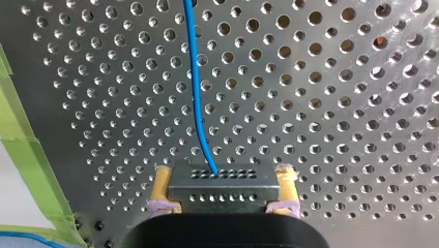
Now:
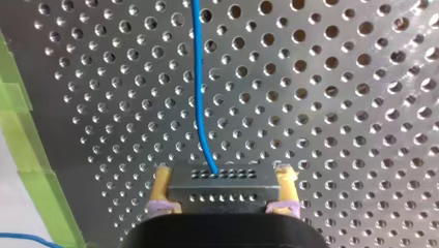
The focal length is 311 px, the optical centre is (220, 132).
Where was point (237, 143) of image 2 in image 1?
[237, 138]
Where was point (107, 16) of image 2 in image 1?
out of view
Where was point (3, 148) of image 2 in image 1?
out of view
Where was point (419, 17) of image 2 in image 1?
out of view
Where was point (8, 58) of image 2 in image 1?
out of view
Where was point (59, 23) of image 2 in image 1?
out of view
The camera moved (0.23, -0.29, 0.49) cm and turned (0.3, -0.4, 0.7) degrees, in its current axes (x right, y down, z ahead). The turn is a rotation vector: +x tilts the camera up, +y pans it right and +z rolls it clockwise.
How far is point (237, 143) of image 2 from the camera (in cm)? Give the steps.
Same point in image 1: (237, 138)
Lens distortion: small
With the camera's turn undone = (237, 138) rotated by (-0.3, 0.4, -0.7) degrees = (239, 139)
Disparity in y = 139 − 143 = -4 px, too small to triangulate
Depth by eye ≈ 25.1 cm
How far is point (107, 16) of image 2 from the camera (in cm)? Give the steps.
Same point in image 1: out of view, so can't triangulate
Depth by eye ≈ 22.2 cm
